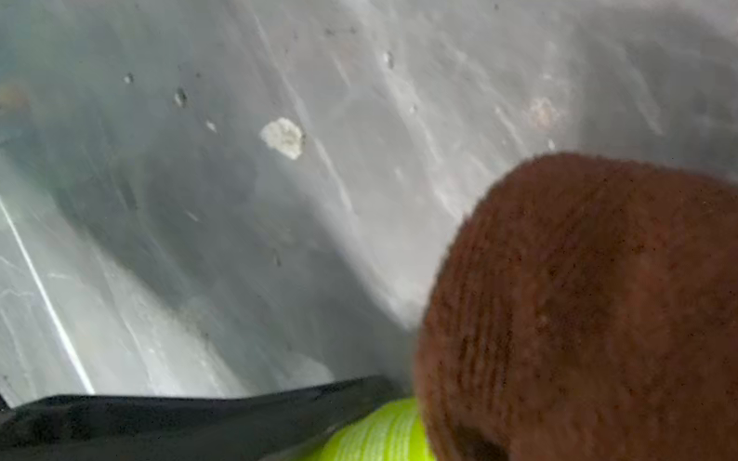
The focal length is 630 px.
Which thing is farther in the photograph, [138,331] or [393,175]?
[138,331]

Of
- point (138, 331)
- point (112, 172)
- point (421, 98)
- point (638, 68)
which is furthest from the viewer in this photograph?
point (138, 331)

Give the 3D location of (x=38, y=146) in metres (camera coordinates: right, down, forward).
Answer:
(-0.093, -0.026, 0.227)

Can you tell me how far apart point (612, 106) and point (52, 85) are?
0.171 meters

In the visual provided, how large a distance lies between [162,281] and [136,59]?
59 mm

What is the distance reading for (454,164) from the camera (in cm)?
11.1

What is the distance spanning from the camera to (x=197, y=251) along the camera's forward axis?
0.602 ft

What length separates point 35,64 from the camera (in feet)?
0.685

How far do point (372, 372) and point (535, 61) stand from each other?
0.082 meters

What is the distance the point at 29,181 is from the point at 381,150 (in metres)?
0.158

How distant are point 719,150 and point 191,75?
120 mm

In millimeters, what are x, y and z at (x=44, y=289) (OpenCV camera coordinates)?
(-103, 16, 265)

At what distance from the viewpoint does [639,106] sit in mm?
82

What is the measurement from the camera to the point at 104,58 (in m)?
0.182

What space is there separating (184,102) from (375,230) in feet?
0.196

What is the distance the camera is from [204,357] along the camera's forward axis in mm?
201

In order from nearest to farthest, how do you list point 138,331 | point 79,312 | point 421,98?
point 421,98, point 138,331, point 79,312

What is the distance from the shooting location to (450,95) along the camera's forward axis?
10.6 cm

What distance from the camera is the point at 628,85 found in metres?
0.082

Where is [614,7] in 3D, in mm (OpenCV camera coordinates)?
(34, -29, 79)

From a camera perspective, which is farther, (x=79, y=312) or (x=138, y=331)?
(x=79, y=312)

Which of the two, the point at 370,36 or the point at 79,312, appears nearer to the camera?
the point at 370,36

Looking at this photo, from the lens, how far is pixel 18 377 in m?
0.316
